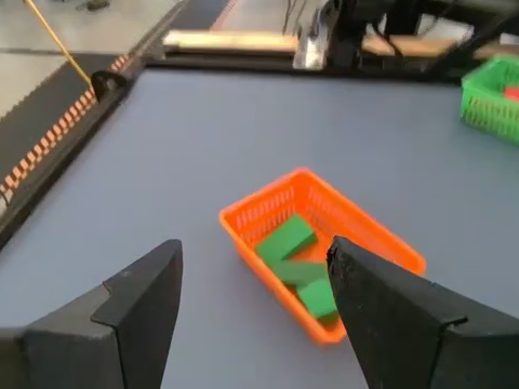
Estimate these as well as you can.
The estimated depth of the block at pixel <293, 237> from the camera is 0.358 m.
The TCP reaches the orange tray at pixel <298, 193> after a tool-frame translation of 0.070 m to the right, 0.070 m down and 0.261 m forward.
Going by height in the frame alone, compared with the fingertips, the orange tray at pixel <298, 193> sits higher.
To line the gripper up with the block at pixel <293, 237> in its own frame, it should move 0.061 m to the right and 0.105 m down.
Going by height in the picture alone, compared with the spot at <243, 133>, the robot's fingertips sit lower.
